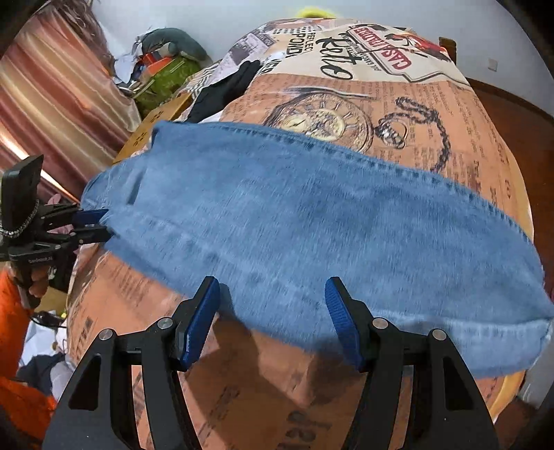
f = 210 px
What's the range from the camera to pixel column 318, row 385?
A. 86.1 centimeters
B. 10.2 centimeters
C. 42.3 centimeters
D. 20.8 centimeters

B.

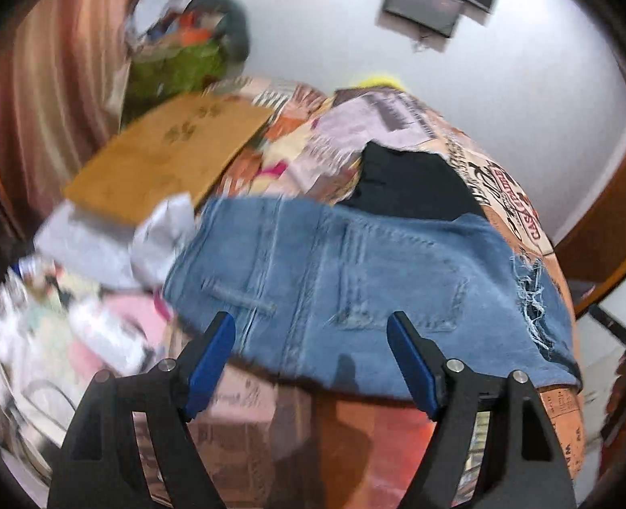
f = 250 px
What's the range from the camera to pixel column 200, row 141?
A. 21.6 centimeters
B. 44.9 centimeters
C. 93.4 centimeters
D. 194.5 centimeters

B.

